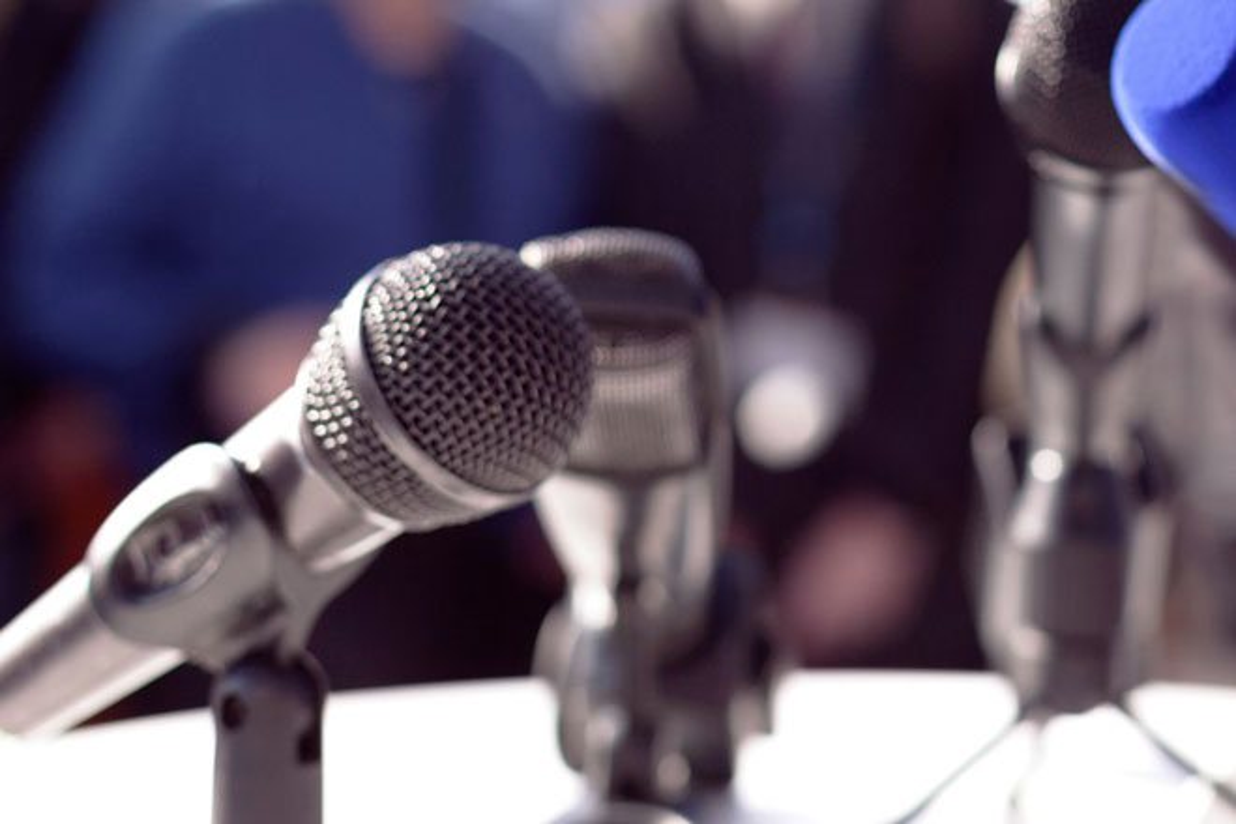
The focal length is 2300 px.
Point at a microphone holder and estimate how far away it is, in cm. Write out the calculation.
Pixel: (660, 691)
Endpoints: (568, 763), (761, 587)
Apparent size = sqrt((761 - 568)^2 + (763 - 587)^2) = 261 px
Real size ≈ 7.1 cm
Depth = focal length * real size / apparent size = 2300 * 7.1 / 261 = 62.6 cm
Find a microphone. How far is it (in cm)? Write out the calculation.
Pixel: (639, 521)
Endpoints: (639, 235), (645, 796)
Apparent size = sqrt((645 - 639)^2 + (796 - 235)^2) = 561 px
Real size ≈ 14.1 cm
Depth = focal length * real size / apparent size = 2300 * 14.1 / 561 = 57.8 cm
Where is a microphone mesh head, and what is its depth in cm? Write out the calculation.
Pixel: (454, 379)
Endpoints: (330, 461), (570, 300)
Apparent size = sqrt((570 - 330)^2 + (461 - 300)^2) = 289 px
Real size ≈ 6.0 cm
Depth = focal length * real size / apparent size = 2300 * 6.0 / 289 = 47.8 cm
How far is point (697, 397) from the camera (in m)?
0.574
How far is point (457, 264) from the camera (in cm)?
48.1
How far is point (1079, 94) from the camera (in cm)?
51.8
